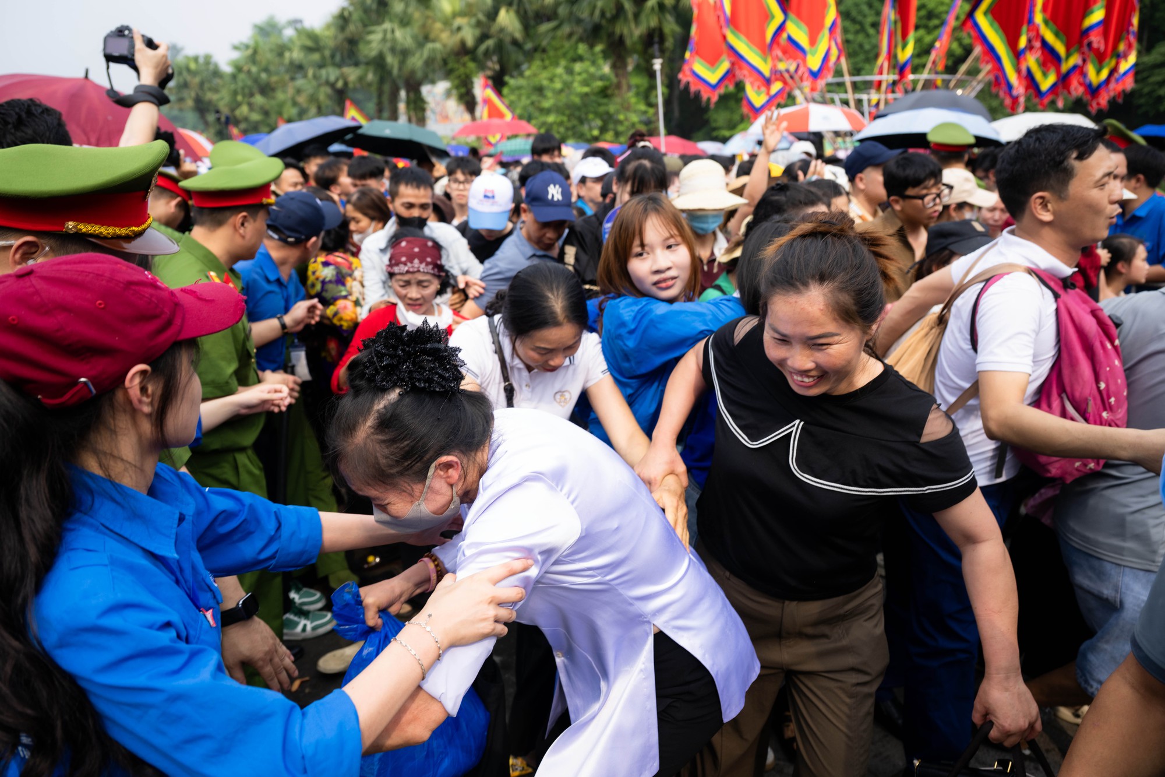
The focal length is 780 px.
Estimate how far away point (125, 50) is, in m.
2.097
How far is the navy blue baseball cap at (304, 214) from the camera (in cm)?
245.0
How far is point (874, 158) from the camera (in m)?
3.075
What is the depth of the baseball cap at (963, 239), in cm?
233.0
